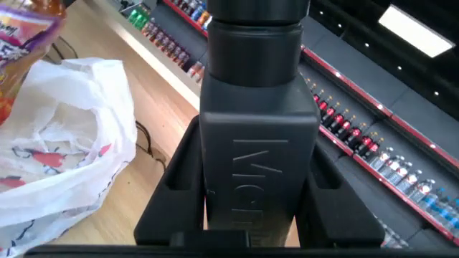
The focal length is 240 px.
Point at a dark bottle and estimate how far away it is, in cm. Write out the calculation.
Location: (327, 118)
Edge pixels: (322, 125), (338, 101)
Apparent size = √((338 − 322)² + (125 − 101)²) = 29 px
Actual size ≈ 21.4 cm
Depth = focal length × actual size ÷ apparent size = 240 × 21.4 ÷ 29 = 177.1 cm
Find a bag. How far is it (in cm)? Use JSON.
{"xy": [69, 131], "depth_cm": 35.9}
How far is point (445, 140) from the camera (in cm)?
159.6
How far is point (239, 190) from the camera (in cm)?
8.2
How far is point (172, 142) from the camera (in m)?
0.539
